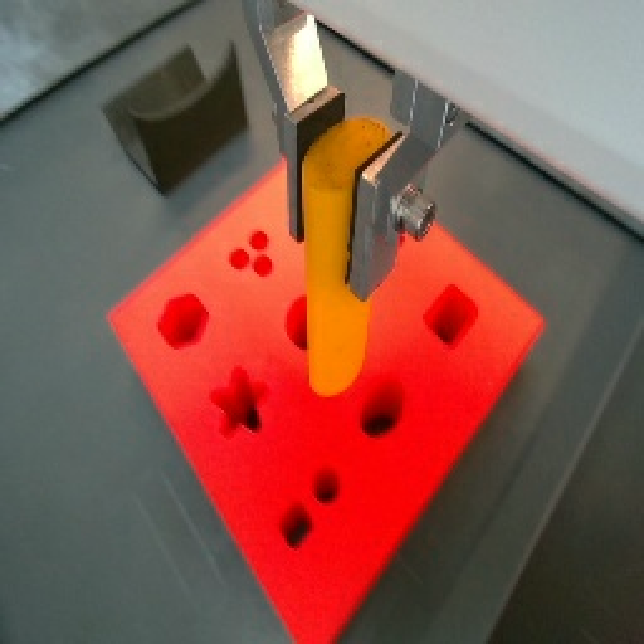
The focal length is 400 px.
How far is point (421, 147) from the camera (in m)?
0.105
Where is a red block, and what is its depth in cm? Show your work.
Pixel: (315, 494)
Edges: (172, 260), (434, 491)
Size in the image = sqrt((434 - 172)^2 + (491 - 260)^2) = 349 px
Actual size: about 22.9 cm
Depth = focal length * actual size / size in the image = 400 * 22.9 / 349 = 26.2 cm
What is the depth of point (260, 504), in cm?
23.3
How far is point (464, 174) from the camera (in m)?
0.407
